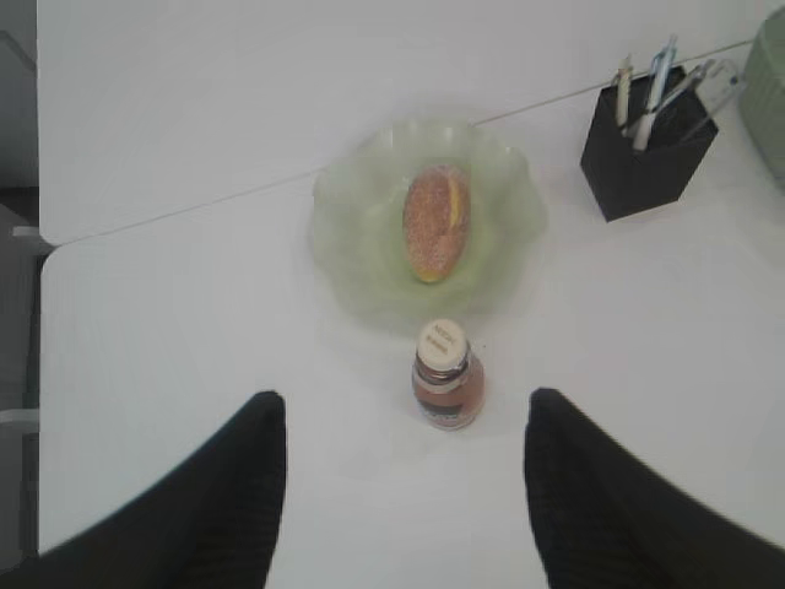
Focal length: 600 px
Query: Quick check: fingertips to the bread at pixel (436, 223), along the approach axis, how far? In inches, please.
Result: 16.5 inches
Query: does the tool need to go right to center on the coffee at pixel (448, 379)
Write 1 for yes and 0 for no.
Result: 1
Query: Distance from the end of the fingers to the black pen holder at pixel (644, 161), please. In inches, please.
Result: 17.3 inches
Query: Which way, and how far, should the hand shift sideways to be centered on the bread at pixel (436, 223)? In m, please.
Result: right 0.034 meters
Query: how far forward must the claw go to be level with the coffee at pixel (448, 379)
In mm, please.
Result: 258 millimeters
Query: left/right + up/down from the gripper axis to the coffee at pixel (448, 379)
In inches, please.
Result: right 1.3 inches, down 5.6 inches
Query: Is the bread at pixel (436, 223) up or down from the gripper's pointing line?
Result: down
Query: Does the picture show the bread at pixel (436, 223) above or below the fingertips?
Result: above
